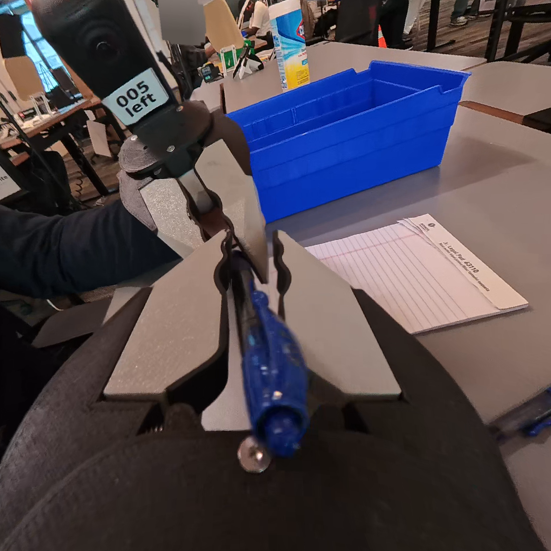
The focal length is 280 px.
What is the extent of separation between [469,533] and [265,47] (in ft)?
12.34

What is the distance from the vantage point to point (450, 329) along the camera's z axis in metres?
0.22

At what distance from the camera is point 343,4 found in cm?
195.5

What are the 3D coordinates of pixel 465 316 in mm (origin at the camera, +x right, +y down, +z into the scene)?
(140, 29, 224)

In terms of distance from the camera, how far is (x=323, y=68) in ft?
3.23

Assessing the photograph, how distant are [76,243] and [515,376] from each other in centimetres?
43.4

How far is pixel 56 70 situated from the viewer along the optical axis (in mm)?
3794

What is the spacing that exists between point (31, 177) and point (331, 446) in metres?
2.19

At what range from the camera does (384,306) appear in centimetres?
24.6

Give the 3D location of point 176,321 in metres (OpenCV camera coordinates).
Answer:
(-0.029, 0.013, 0.081)

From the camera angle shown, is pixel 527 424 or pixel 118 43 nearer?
pixel 118 43

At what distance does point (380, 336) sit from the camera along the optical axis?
8.1 centimetres

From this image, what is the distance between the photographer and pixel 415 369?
0.240 feet

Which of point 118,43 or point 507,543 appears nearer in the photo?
point 507,543

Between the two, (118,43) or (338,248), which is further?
(338,248)

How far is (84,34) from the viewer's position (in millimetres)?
132

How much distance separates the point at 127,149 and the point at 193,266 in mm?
147

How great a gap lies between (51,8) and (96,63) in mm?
28

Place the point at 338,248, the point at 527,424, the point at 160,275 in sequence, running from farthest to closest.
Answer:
the point at 160,275 > the point at 338,248 > the point at 527,424

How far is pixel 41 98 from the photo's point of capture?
6.166 ft

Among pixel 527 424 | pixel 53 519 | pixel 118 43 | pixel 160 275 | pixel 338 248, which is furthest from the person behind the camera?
pixel 160 275

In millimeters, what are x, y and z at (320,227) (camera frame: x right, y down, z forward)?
(53, -59, 344)

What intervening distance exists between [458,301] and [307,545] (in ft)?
0.78
